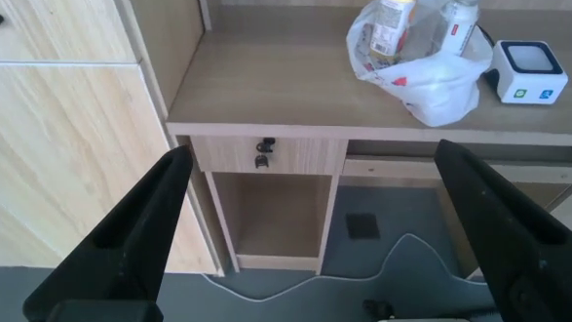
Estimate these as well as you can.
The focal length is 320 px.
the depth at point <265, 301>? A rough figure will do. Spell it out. Nine hundred sixty-eight millimetres
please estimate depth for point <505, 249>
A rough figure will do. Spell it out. Ninety millimetres
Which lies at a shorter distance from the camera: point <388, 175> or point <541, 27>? Point <388, 175>
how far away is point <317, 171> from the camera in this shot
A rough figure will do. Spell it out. Six hundred twenty-two millimetres
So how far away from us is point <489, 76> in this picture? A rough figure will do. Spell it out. Six hundred four millimetres
